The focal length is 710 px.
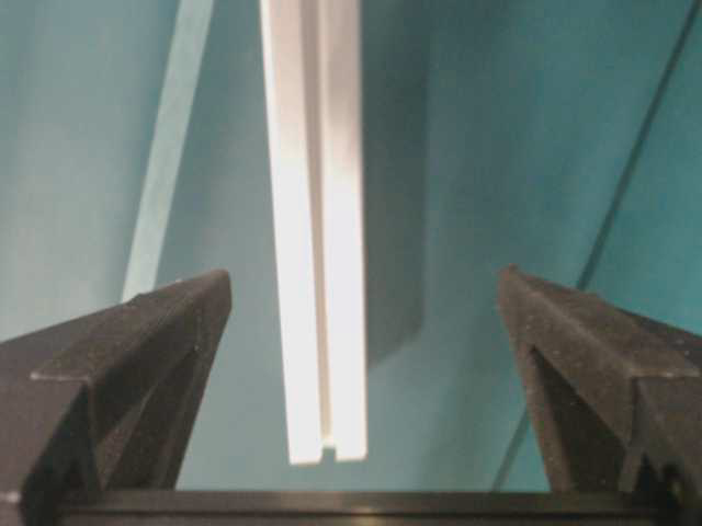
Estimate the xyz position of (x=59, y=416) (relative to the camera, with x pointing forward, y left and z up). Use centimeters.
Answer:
(8.0, 3.2, -1.6)

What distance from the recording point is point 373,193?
11.79 inches

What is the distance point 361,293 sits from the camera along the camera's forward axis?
0.834 feet

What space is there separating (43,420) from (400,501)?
1.59 inches

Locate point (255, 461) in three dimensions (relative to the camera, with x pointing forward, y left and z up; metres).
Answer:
(0.340, 0.044, -0.090)

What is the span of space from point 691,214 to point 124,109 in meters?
0.24

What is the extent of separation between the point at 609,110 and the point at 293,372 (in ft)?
0.55

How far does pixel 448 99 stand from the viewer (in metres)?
0.29

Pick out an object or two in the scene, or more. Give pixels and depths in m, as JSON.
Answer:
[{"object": "tape strip", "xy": [165, 152], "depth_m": 0.287}]

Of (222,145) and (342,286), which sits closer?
(342,286)

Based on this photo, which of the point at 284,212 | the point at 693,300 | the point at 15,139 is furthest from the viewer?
the point at 693,300

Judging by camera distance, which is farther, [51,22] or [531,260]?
[531,260]

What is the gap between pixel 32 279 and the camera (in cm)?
30.1

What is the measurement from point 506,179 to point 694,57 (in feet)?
0.29

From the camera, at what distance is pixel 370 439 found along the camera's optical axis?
341 mm

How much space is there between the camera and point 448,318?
32.2 cm

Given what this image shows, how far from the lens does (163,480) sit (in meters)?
0.13

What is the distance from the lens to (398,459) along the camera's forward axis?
0.35 m
